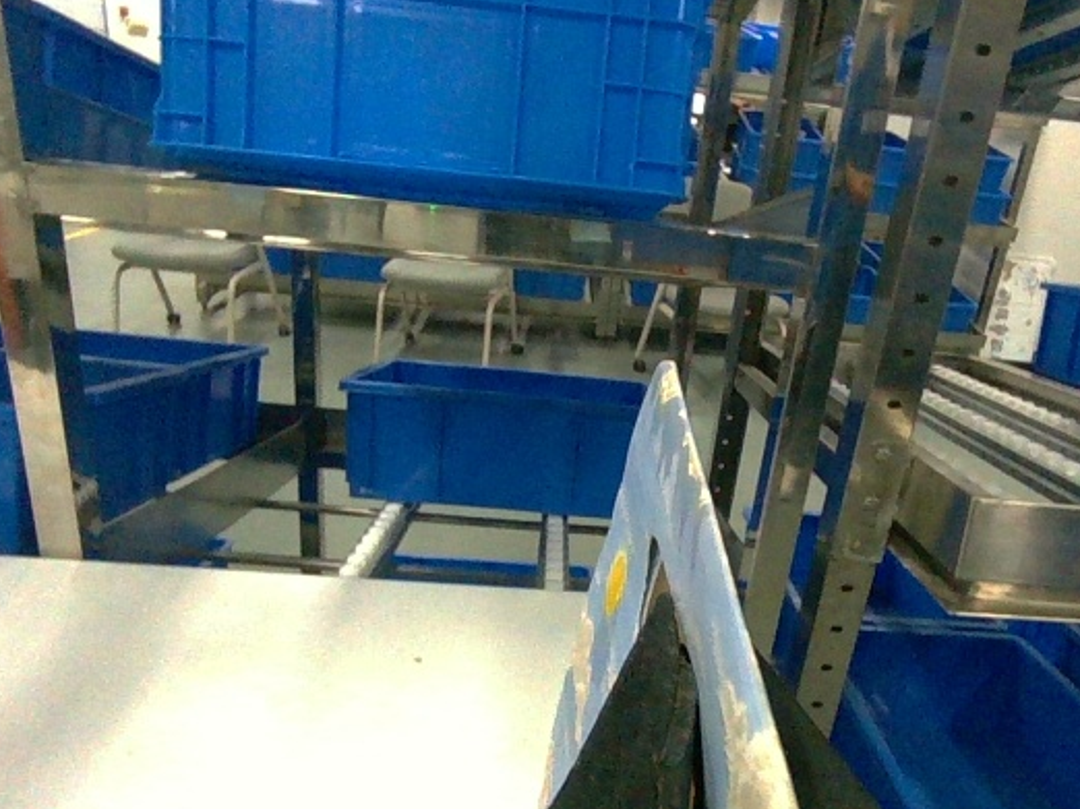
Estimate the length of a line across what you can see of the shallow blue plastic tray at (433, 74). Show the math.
Actual size: about 39.7 cm
Opposite edges: (164, 41), (689, 107)
Size in the image = sqrt((689 - 164)^2 + (107 - 41)^2) = 529 px
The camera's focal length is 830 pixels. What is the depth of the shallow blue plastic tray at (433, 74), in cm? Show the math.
Distance from the camera = focal length * actual size / size in the image = 830 * 39.7 / 529 = 62.3 cm
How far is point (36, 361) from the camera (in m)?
0.684
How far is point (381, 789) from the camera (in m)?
0.550
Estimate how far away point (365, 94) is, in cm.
62.6
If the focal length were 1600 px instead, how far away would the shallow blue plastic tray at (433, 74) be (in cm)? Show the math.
Distance from the camera = focal length * actual size / size in the image = 1600 * 39.7 / 529 = 120.1 cm
